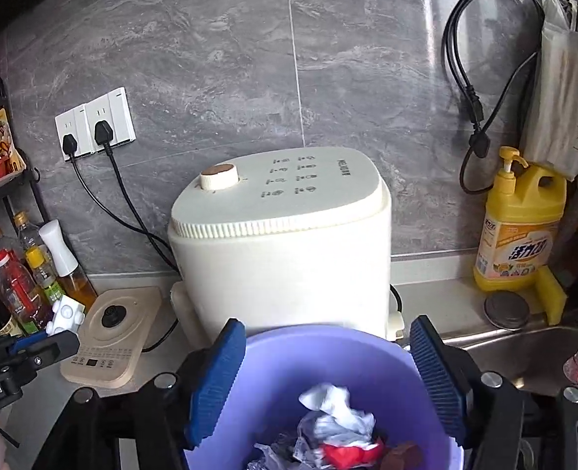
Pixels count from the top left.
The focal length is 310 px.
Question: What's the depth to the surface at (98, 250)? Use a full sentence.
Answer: The surface at (98, 250) has a depth from the camera of 538 millimetres.

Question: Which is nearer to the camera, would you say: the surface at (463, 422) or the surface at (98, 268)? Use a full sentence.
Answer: Between the surface at (98, 268) and the surface at (463, 422), the nearer to the camera turns out to be the surface at (463, 422).

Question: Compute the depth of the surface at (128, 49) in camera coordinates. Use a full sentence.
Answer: The camera depth at the surface at (128, 49) is 347 millimetres.

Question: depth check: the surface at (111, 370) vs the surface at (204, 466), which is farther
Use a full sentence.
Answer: Of the two, the surface at (111, 370) and the surface at (204, 466), the farther is the surface at (111, 370).

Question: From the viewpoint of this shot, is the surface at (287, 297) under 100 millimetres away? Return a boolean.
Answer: False

